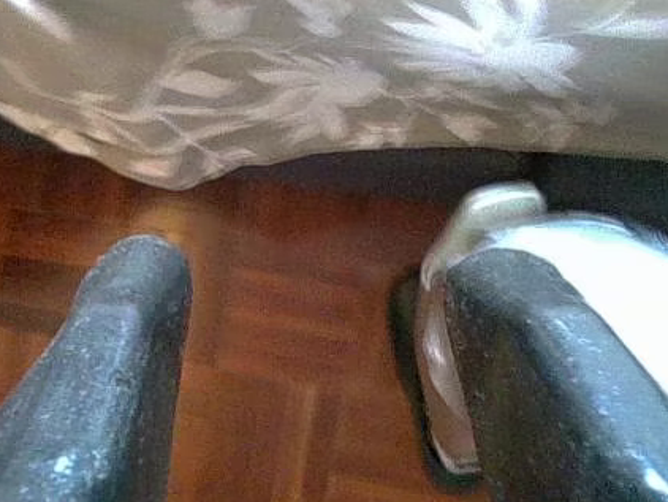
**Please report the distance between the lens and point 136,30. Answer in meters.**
Close to 0.263 meters.

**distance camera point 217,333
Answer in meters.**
0.650 meters, roughly.

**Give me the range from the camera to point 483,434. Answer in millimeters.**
About 91 millimeters from the camera.

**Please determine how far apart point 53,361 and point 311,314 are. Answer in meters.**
Close to 0.585 meters.

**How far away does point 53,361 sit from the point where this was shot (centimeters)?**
About 6.2 centimeters.

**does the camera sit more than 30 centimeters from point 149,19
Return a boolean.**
false

